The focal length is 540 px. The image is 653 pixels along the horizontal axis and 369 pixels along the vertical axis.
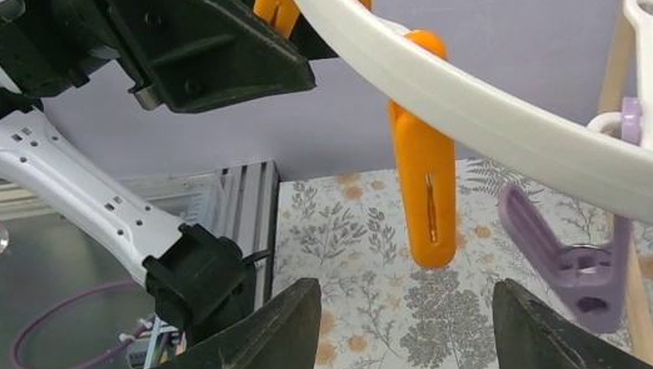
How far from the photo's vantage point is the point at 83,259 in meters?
0.769

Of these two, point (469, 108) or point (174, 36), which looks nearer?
point (469, 108)

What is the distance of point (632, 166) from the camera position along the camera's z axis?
9.4 centimetres

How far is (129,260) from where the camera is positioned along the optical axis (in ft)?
1.743

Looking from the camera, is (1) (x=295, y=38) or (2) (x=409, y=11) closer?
(1) (x=295, y=38)

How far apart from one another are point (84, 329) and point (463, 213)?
1.600 ft

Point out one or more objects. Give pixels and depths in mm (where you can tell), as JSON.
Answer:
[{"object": "purple peg", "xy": [567, 268]}, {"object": "free orange peg", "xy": [428, 166], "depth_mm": 140}]

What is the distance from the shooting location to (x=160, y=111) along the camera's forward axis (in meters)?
0.812

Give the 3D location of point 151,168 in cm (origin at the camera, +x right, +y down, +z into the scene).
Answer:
(-26.0, -2.3, 87.6)

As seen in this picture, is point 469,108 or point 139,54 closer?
point 469,108

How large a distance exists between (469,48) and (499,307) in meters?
0.654

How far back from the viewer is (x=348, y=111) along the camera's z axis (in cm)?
80.4

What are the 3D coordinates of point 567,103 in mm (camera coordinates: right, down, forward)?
(366, -125, 786)

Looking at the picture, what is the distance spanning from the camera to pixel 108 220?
536mm

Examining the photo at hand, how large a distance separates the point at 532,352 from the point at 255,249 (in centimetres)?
64.5

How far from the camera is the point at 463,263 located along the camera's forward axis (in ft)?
2.116

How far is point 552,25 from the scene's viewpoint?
707mm
